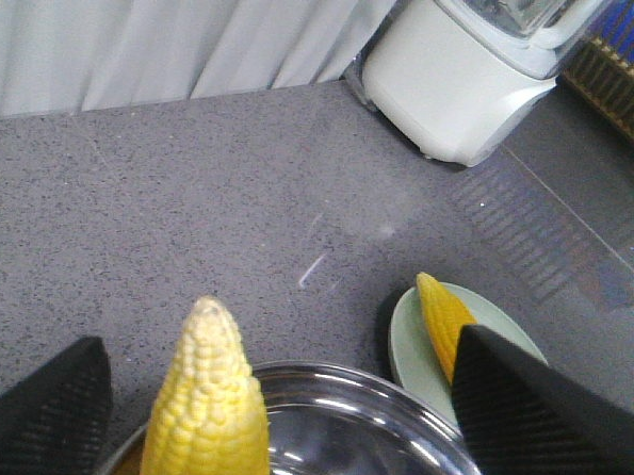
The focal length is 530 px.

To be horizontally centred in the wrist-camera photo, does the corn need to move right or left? Right.
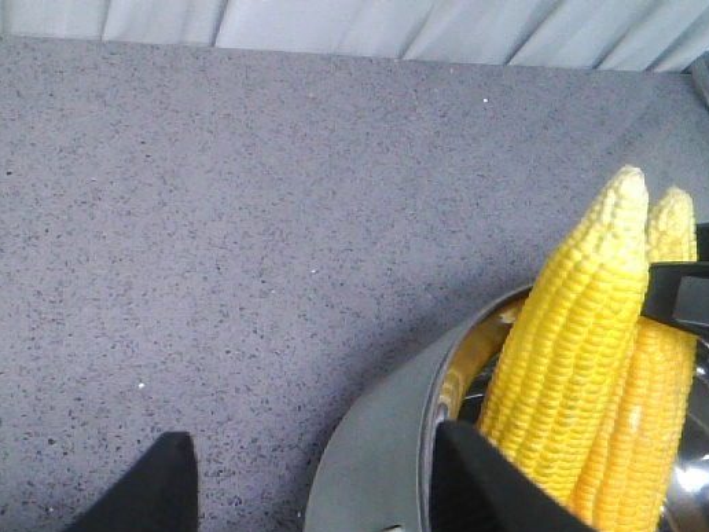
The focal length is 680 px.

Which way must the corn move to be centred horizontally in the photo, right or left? Left.
